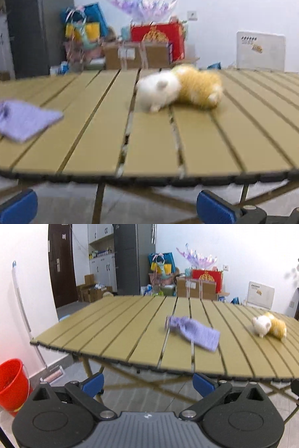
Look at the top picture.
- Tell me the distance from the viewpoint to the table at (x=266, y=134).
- 27.6 centimeters
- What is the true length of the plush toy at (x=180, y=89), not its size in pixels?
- 13.5 centimeters
